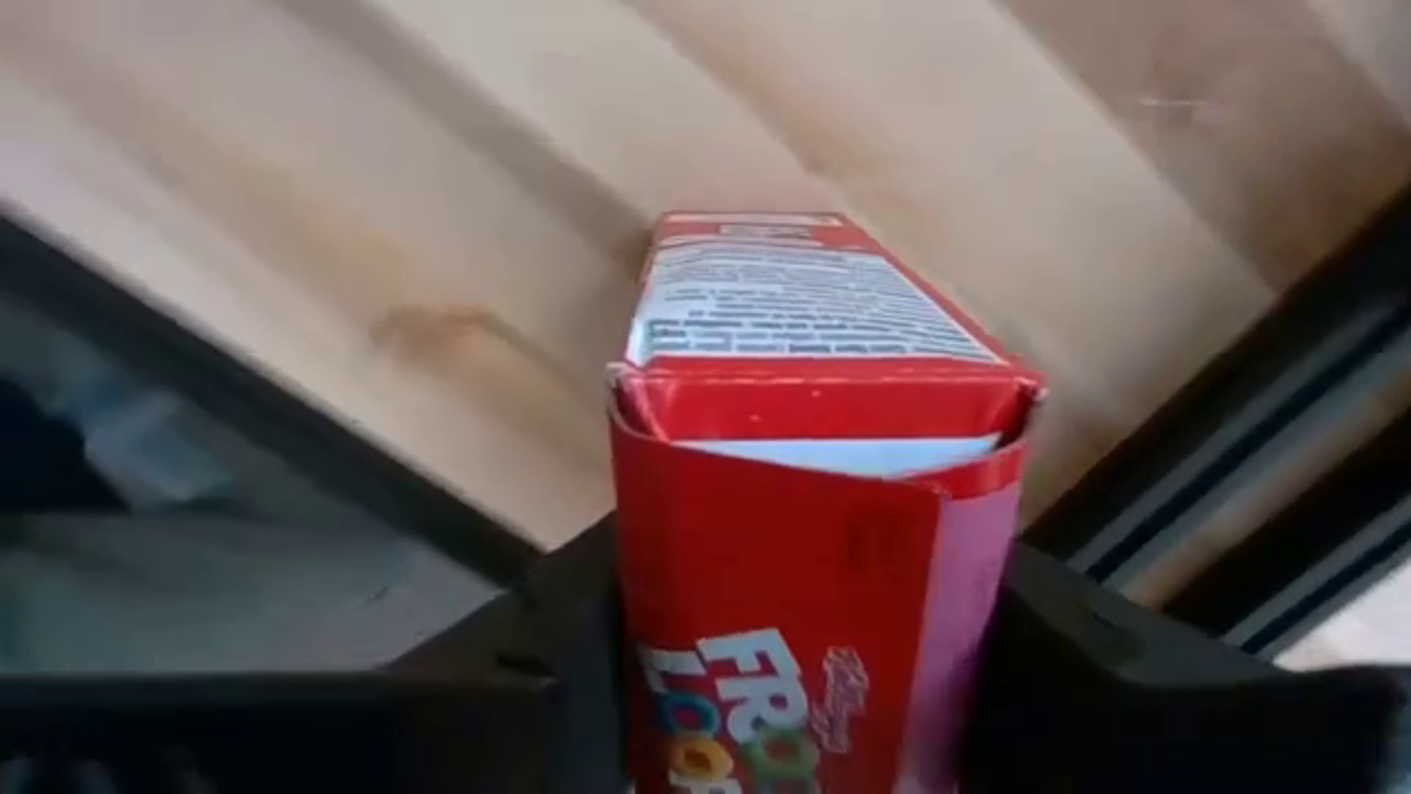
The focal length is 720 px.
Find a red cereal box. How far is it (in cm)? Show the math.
Position in the image: (825, 404)
Endpoints: (620, 502), (1015, 502)
Span in pixels = 1015 - 620 = 395 px
Actual span ≈ 3.8 cm
Distance from the camera = focal length × actual span / span in pixels = 720 × 3.8 / 395 = 6.9 cm
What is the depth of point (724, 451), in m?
0.07
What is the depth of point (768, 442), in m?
0.07
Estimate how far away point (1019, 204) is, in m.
0.18
